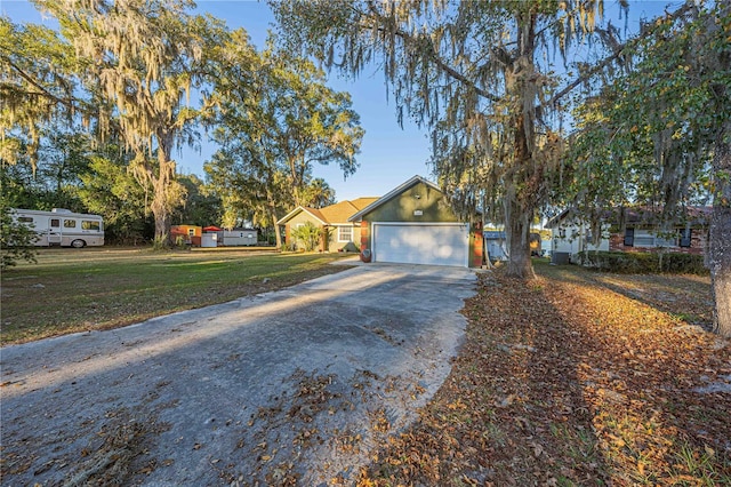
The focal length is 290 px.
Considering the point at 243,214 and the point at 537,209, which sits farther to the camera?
the point at 243,214

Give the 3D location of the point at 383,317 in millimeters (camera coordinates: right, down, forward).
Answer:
(325, 1351, 5316)

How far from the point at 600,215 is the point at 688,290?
5112mm

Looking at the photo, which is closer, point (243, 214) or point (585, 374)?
point (585, 374)

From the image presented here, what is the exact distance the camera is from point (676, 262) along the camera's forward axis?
12273 millimetres

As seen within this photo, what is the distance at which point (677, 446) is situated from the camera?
82.9 inches

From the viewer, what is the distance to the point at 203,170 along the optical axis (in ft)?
72.2

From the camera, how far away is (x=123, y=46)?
1265cm

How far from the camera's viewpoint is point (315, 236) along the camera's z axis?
21078 mm

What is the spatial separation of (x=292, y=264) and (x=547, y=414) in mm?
11724

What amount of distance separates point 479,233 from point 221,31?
62.9ft

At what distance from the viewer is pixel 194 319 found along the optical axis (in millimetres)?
5043

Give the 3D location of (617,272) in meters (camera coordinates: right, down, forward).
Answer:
(10.92, 1.26, 12.57)

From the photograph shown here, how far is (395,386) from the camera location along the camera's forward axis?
2945 millimetres

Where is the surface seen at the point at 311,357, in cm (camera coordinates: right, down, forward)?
(-67, 141, 359)

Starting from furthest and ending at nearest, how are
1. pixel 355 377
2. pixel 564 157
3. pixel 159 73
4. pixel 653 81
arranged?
pixel 159 73 > pixel 564 157 > pixel 653 81 > pixel 355 377

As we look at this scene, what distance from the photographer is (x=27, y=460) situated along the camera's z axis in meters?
1.96

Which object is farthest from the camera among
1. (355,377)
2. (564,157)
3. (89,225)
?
(89,225)

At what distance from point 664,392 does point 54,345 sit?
7158 mm

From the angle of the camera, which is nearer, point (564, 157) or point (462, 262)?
point (564, 157)

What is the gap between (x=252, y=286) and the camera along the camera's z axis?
8.12 metres

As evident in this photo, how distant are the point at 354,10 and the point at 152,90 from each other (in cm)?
1468

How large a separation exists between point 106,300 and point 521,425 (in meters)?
7.93
